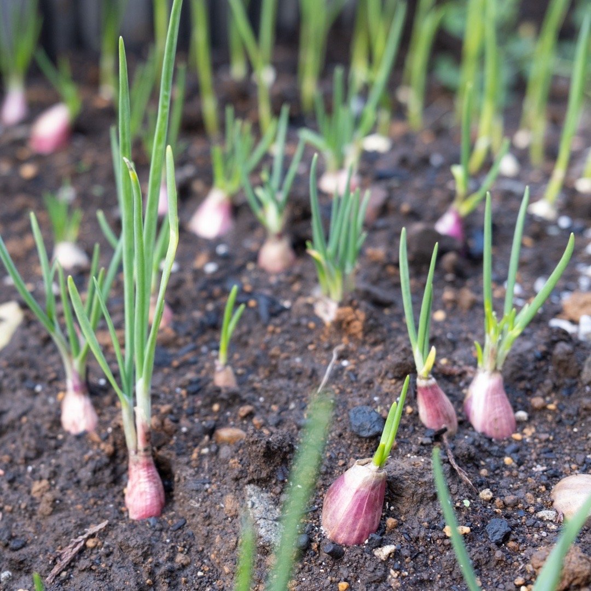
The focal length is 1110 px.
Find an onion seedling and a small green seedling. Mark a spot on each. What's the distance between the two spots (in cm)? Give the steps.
Onion seedling: at (503, 334), depth ≈ 51.2 cm
Small green seedling: at (225, 339), depth ≈ 53.2 cm
Difference across the image ≈ 13.0 cm
Depth difference = 53.2 − 51.2 = 2.0 cm
Straight-line distance = √(difference across the image² + depth difference²) = √(13.0² + 2.0²) = 13.2 cm
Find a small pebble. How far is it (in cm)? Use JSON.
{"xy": [366, 421], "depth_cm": 51.2}
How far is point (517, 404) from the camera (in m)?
0.539
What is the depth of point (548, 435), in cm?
52.1
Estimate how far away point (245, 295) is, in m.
0.620
